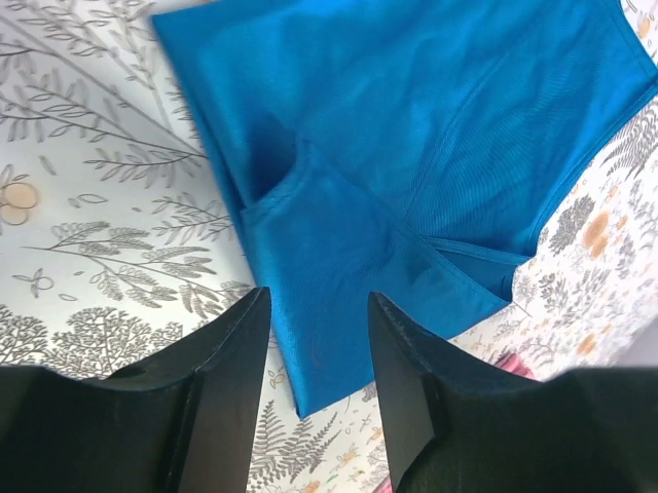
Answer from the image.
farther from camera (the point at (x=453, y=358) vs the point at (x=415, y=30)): point at (x=415, y=30)
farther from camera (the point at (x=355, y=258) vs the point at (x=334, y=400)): point at (x=334, y=400)
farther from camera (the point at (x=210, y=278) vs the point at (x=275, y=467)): point at (x=275, y=467)
